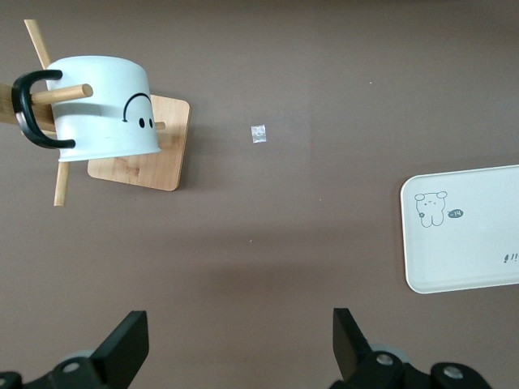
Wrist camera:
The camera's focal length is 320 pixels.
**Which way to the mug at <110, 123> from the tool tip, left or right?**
left

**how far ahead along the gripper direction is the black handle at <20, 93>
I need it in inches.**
3.3 in

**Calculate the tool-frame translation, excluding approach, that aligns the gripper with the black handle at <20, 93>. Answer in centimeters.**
17.4 cm left and 13.5 cm up

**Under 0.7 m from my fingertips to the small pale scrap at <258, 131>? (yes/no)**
yes

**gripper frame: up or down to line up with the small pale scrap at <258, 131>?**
up

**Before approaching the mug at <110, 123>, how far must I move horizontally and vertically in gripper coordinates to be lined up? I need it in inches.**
4.8 in left and 4.6 in up

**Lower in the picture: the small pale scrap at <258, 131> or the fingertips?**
the fingertips

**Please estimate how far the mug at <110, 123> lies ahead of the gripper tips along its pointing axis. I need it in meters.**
0.121 m

